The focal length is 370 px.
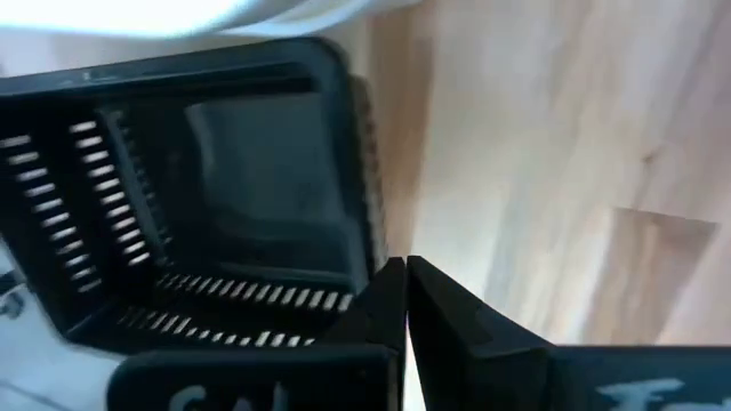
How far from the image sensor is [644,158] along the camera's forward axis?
0.16 meters

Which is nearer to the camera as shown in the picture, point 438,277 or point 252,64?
point 438,277

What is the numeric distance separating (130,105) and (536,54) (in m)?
0.24

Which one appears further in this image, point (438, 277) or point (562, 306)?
point (562, 306)

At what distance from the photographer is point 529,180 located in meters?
0.18

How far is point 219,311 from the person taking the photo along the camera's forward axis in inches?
9.60

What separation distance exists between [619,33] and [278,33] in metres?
0.16

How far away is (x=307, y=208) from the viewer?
9.03 inches

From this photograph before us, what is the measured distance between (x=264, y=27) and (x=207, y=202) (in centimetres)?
12.3

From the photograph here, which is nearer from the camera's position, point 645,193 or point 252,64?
point 252,64

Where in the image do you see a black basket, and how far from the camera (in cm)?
(195, 193), 25.3 cm

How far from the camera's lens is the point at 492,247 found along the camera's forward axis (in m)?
0.20

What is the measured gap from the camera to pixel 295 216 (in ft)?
0.77

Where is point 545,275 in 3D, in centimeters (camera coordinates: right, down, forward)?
(9.7, 3.7, 20.3)

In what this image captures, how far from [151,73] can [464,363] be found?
169 millimetres

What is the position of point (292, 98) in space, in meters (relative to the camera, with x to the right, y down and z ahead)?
(-0.041, -0.060, 0.200)

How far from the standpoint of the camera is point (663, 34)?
0.14m

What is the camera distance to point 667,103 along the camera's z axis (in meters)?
0.15
